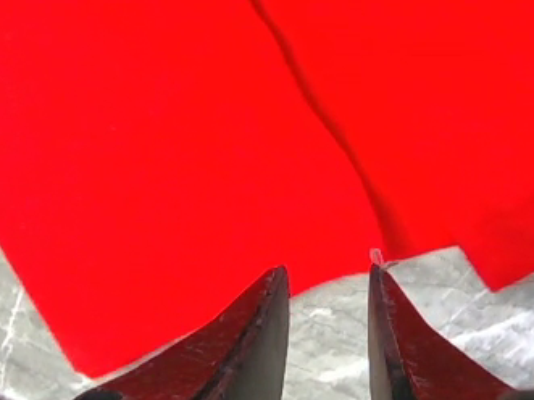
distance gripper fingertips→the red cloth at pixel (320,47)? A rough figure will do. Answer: 0.09 meters
